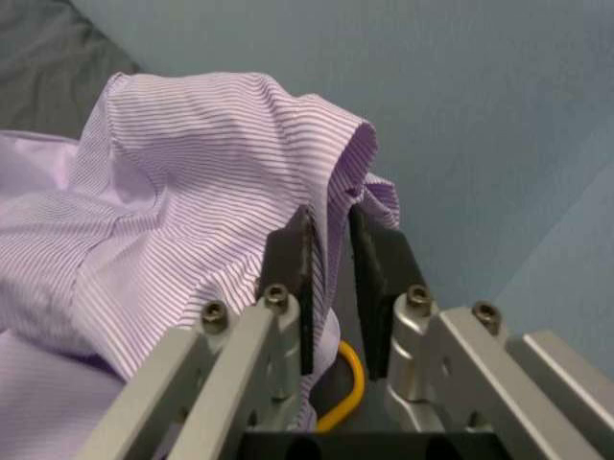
Depth reading at pixel (32,125)?
=> Maybe 41.2 cm.
